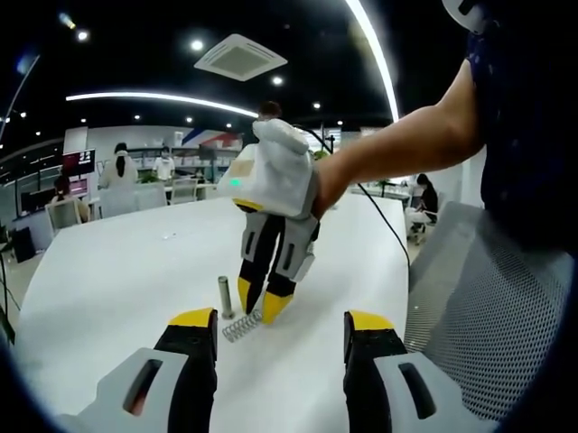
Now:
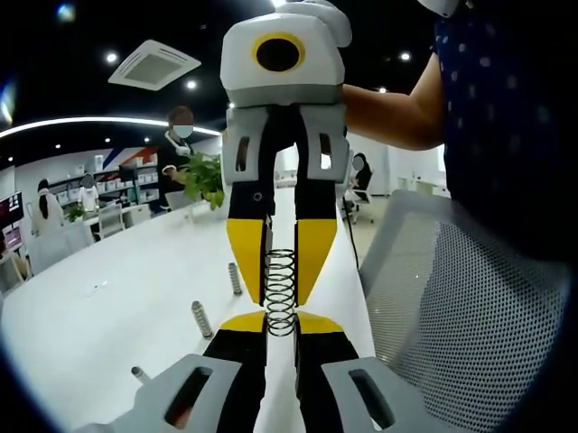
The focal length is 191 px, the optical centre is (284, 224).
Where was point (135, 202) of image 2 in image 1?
[210, 181]
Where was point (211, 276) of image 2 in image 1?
hidden
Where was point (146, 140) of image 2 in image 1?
[228, 125]
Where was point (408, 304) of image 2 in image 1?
[441, 298]
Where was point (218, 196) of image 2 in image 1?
hidden
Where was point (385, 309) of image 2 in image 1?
[422, 302]
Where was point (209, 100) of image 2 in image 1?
[297, 98]
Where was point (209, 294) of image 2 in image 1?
hidden
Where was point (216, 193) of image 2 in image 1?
hidden
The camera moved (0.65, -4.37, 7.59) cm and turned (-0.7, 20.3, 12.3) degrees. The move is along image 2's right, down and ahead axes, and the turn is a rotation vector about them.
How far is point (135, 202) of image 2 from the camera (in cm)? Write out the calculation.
In image 1: (210, 181)
Lens distortion: too large to triangulate
Estimated depth ≈ 322.9 cm
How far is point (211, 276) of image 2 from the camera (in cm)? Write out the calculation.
In image 1: hidden, so can't triangulate
Estimated depth ≈ 36.5 cm
